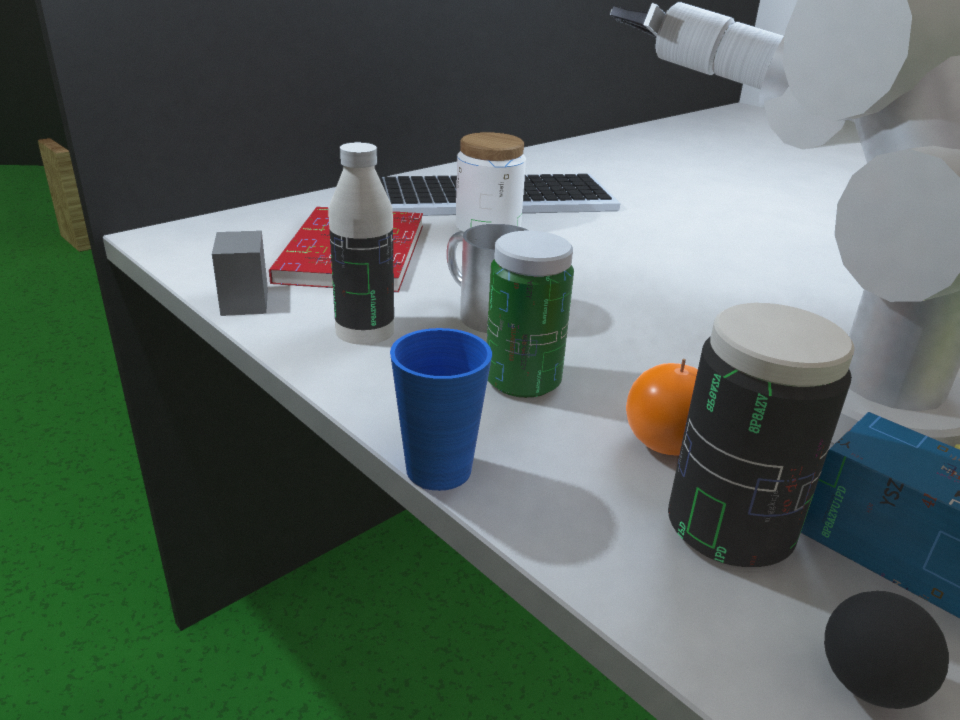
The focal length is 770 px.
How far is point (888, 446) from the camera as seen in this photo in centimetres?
48.1

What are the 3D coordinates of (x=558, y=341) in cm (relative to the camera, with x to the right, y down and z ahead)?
(6.3, -1.5, 61.7)

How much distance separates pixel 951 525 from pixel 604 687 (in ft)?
2.774

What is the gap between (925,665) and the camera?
14.50 inches

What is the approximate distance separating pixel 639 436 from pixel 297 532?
90.2 centimetres

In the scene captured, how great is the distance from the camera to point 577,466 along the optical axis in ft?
1.846

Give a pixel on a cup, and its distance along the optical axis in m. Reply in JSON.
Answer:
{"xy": [440, 403], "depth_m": 0.487}

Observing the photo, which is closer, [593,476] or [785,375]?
[785,375]

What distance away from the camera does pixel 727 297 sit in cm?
82.8

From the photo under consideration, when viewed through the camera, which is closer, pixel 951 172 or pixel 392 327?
pixel 951 172

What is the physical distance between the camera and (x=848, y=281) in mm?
880

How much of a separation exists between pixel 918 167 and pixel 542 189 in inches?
24.12

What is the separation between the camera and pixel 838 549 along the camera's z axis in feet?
1.621

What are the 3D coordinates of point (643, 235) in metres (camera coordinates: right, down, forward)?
(0.208, -0.158, 0.980)

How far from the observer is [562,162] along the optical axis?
1255mm

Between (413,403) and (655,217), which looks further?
(655,217)

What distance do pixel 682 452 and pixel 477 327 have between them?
29.7cm

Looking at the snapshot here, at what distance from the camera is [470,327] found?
2.434ft
